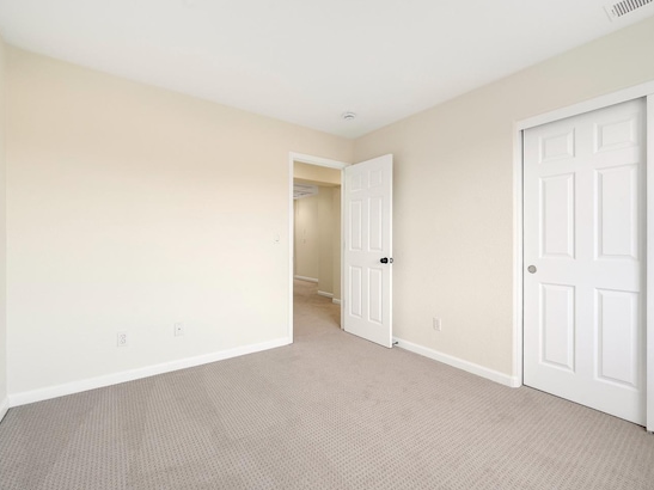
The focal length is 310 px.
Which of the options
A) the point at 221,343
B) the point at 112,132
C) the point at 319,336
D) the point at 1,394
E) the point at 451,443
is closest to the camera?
the point at 451,443

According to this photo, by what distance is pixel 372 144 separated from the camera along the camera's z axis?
3.82m

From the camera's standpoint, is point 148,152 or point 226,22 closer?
point 226,22

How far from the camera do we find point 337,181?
18.4ft

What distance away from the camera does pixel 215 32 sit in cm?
203

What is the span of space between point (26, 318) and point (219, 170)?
1.87 metres

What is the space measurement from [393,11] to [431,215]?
5.98ft

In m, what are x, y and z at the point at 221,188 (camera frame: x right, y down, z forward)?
(-1.05, -0.57, 3.11)

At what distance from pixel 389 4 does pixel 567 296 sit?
2.35 m

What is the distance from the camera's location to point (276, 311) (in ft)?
11.4

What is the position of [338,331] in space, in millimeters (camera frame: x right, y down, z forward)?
(166, 1145, 4033)

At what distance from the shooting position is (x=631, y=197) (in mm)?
1929

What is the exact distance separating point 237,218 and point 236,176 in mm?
432

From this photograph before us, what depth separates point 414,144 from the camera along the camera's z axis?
327 cm

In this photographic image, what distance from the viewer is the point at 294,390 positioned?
2.46 meters

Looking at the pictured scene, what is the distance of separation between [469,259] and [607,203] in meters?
1.05

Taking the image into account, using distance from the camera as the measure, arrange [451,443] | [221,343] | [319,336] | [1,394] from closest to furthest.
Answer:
[451,443]
[1,394]
[221,343]
[319,336]

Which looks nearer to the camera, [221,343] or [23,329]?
[23,329]

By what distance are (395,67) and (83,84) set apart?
8.09 ft

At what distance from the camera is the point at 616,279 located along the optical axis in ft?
6.59

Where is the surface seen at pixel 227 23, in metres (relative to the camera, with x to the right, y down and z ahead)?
(-0.62, -1.39, 1.95)

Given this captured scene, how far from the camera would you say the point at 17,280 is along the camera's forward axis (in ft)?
7.44

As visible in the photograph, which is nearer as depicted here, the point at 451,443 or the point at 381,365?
the point at 451,443
